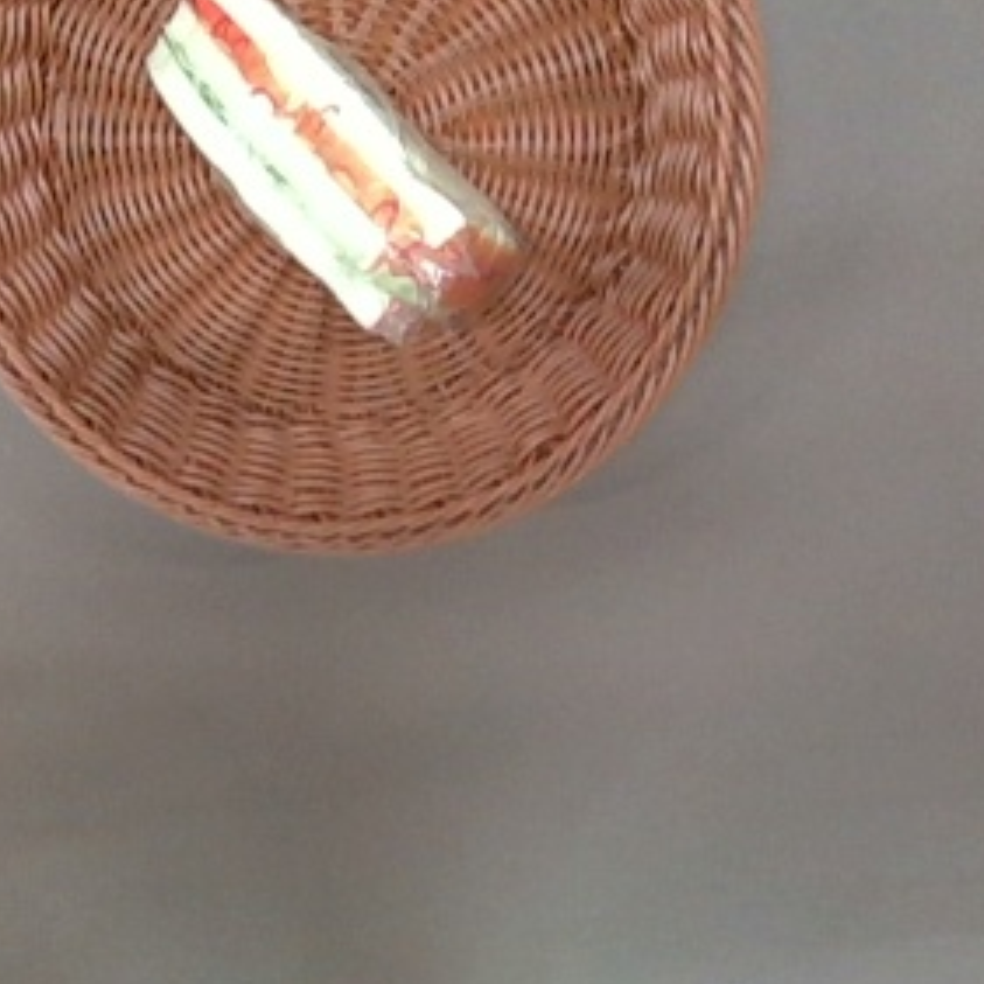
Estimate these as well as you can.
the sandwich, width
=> I'd put it at 54 mm.
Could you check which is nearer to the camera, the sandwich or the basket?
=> The nearer one is the sandwich.
